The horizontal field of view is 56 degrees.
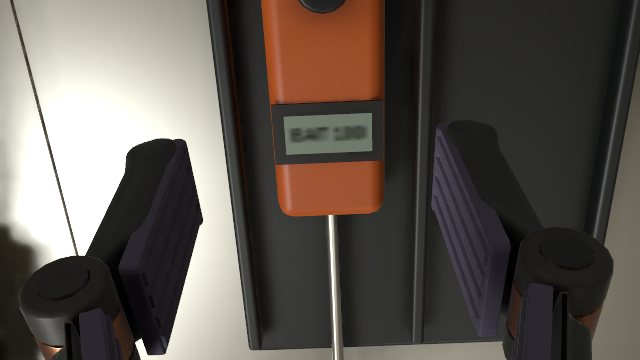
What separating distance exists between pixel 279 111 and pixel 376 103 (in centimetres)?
3.3

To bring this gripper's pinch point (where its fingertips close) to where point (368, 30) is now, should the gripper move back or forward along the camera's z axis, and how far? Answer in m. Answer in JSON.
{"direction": "forward", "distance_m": 0.056}

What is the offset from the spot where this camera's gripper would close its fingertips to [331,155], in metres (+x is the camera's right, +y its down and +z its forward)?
(0.005, -0.013, 0.073)

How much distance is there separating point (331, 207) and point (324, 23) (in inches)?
2.63

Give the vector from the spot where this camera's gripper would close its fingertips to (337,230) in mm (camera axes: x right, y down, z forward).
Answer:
(8, 15, 99)

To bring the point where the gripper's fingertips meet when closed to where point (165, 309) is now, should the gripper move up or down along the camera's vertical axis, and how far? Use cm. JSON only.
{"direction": "down", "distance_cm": 2.0}

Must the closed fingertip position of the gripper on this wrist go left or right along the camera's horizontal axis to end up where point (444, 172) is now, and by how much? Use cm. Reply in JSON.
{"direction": "right", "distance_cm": 2.9}

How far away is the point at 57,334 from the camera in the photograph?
9.6 cm

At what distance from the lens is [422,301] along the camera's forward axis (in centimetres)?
25.0

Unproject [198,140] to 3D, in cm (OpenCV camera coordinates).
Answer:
(-5.0, -1.6, 24.4)

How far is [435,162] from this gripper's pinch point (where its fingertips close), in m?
0.030

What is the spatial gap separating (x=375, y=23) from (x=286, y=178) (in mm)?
63

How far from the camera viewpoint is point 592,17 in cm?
21.0

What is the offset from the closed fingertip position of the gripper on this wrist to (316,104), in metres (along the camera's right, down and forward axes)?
(0.000, -0.030, 0.065)

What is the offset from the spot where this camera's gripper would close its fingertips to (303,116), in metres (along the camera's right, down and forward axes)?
(-0.004, -0.026, 0.066)

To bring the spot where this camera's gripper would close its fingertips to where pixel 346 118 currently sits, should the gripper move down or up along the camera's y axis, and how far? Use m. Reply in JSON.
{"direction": "up", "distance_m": 0.026}

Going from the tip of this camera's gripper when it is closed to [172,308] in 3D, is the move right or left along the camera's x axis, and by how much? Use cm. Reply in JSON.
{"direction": "left", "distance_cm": 2.9}

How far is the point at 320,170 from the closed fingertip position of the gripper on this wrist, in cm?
7.7

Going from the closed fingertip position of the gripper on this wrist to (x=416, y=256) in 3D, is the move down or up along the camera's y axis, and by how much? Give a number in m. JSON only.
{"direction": "down", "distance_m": 0.026}

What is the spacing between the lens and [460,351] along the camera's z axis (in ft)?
0.959
